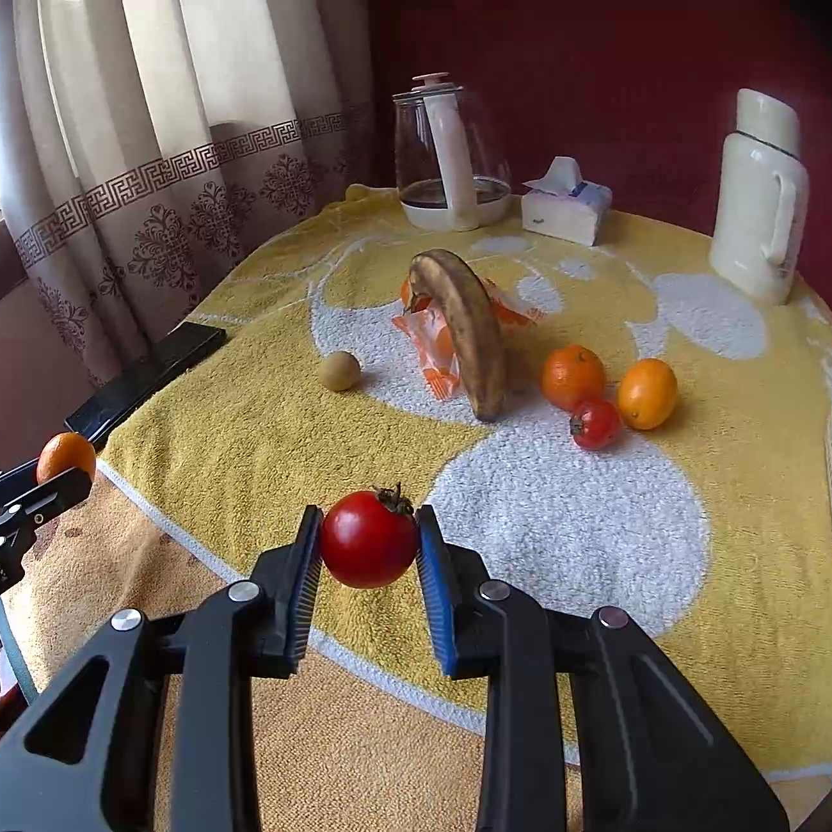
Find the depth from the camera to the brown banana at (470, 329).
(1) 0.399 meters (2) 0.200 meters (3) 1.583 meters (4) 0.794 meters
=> 2
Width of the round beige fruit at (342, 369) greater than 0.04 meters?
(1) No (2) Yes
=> 1
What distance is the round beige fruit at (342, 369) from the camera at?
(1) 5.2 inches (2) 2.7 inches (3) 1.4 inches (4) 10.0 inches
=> 4
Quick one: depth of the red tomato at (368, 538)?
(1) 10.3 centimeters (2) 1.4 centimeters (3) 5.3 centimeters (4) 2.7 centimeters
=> 1
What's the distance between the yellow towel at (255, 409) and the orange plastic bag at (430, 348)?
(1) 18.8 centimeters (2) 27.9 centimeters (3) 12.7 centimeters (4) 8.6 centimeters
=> 3
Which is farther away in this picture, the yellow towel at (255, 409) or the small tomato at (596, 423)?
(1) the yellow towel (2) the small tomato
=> 1
